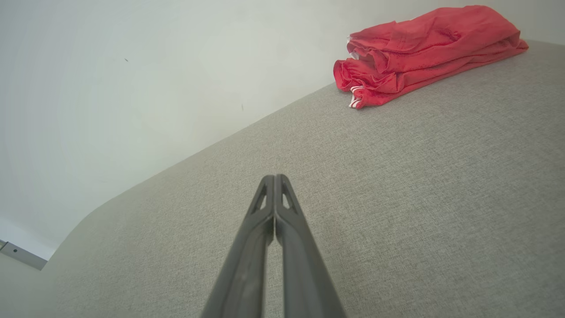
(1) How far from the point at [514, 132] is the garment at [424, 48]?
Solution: It comes to 148 millimeters.
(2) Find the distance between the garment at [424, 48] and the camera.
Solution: It's about 264 millimeters away.
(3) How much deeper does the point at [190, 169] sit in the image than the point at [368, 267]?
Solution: The point at [190, 169] is farther by 263 millimeters.
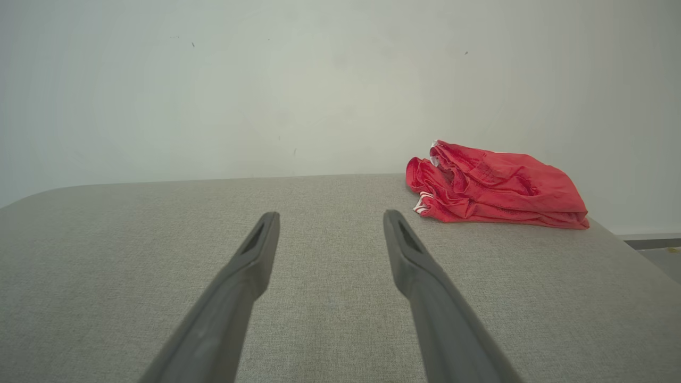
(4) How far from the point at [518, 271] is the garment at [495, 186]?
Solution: It comes to 112 millimeters.
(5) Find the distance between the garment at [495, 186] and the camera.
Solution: It's about 328 millimeters away.
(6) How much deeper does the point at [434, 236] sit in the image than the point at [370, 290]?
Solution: The point at [434, 236] is farther by 64 millimeters.
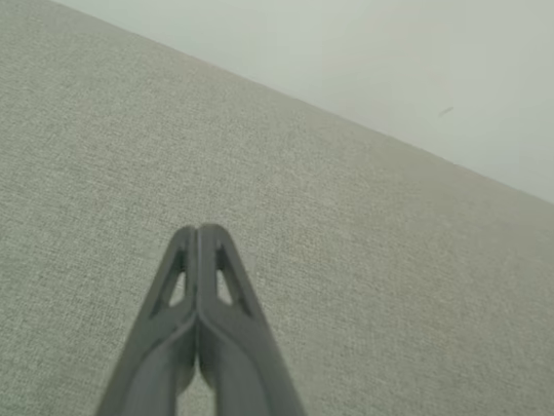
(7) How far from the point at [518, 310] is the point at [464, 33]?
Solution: It comes to 406 millimeters.
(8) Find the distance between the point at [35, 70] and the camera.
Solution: It's about 334 millimeters away.
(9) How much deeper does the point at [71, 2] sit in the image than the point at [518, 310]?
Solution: The point at [71, 2] is farther by 261 millimeters.
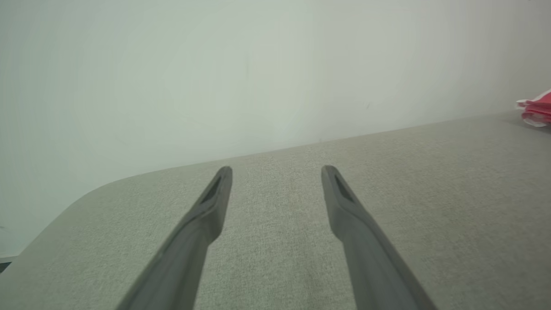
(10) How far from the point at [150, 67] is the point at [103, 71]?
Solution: It comes to 100 millimeters.
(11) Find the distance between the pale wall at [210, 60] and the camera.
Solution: It's about 478 millimeters away.
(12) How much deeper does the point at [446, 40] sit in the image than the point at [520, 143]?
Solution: The point at [446, 40] is farther by 198 millimeters.
